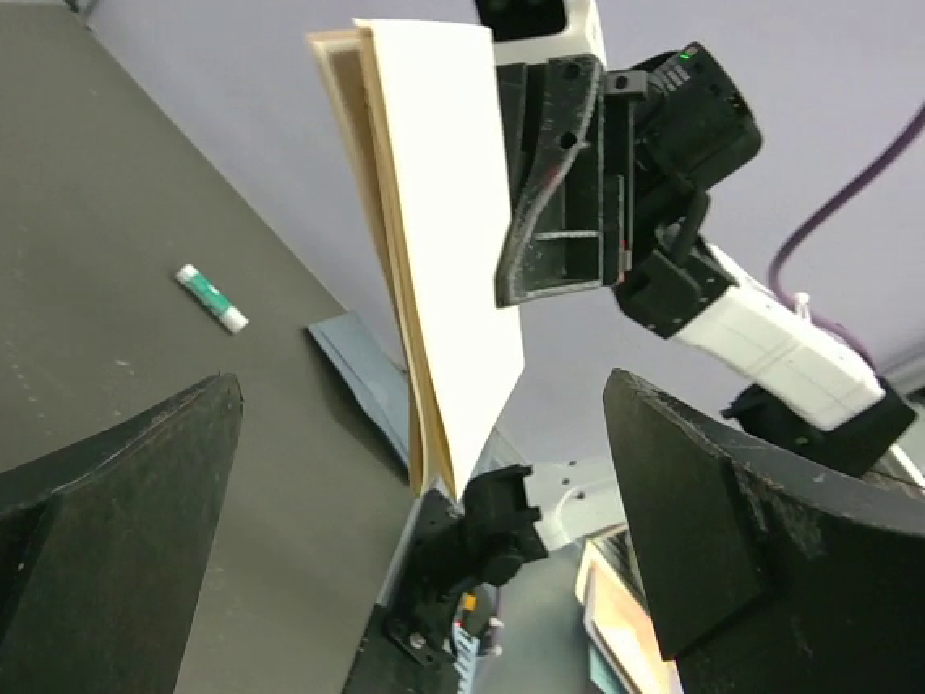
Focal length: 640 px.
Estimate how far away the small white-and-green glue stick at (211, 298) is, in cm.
62.5
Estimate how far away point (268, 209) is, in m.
0.87
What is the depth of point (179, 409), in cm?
11.4
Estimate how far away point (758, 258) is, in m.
0.76
